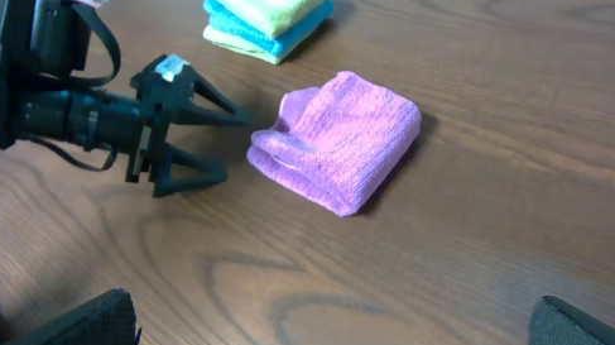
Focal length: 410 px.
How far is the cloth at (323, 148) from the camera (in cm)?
43.2
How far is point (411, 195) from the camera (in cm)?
39.3
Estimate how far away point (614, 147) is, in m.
0.369
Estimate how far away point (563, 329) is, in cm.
8.2
